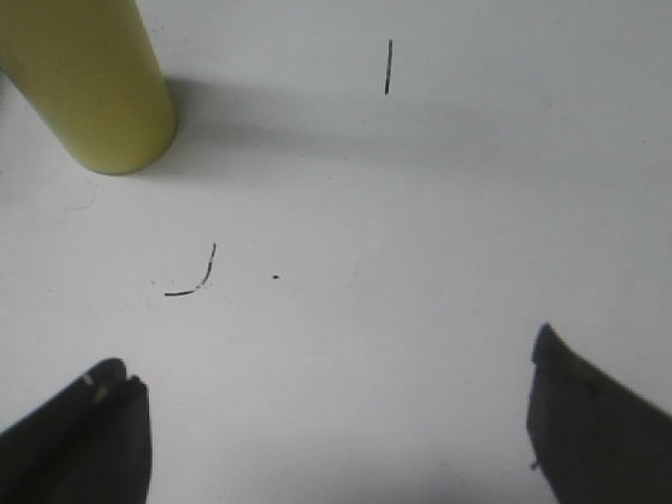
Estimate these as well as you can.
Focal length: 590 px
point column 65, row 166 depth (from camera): 0.323 metres
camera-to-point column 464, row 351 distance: 0.302 metres
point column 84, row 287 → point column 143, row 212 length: 0.049 metres
